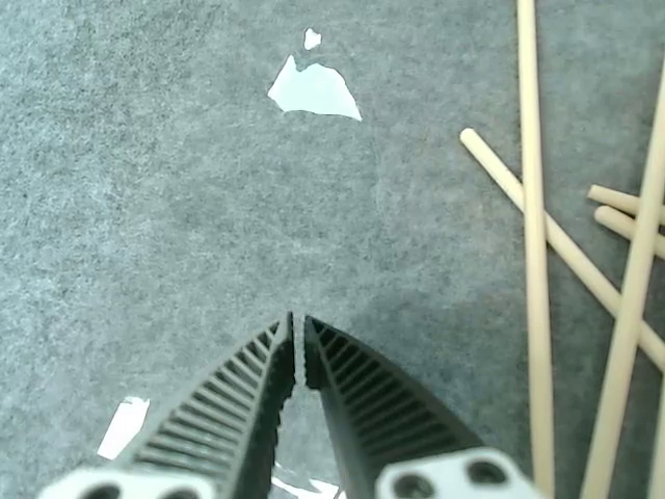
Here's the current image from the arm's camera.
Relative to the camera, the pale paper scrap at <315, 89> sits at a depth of 0.16 meters.
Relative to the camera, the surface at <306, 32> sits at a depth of 0.17 meters.
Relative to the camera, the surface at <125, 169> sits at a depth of 0.17 meters.
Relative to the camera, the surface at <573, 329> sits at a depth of 0.13 meters.
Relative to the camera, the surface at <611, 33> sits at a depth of 0.15 meters.
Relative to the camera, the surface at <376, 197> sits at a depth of 0.15 meters.
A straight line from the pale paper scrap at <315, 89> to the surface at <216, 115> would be 0.04 meters long.
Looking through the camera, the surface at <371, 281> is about 0.15 meters away.
